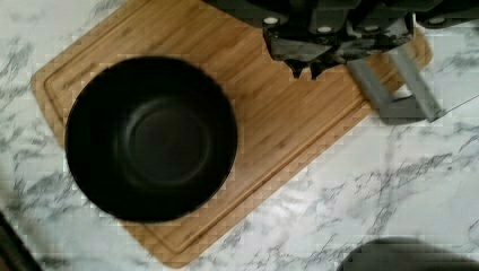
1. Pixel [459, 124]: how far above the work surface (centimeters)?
0.0
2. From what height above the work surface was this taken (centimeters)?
41.8
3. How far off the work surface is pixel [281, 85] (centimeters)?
1.7
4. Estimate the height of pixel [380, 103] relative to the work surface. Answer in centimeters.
3.8
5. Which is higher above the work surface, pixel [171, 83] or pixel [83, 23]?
pixel [171, 83]
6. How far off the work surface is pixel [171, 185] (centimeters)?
2.1
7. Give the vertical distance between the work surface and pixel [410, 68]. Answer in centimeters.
7.2
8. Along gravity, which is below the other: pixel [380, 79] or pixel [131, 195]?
pixel [380, 79]
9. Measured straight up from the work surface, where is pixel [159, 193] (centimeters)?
2.9
